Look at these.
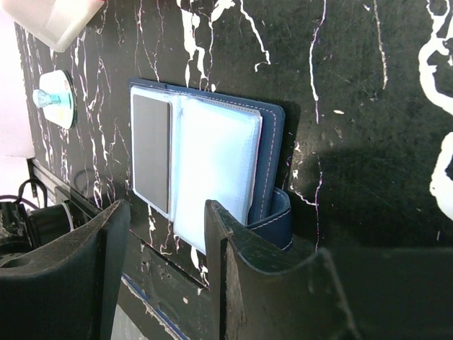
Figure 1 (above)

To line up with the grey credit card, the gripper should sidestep left.
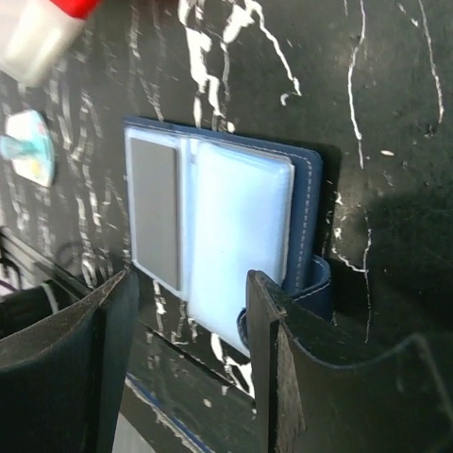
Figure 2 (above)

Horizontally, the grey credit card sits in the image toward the left.
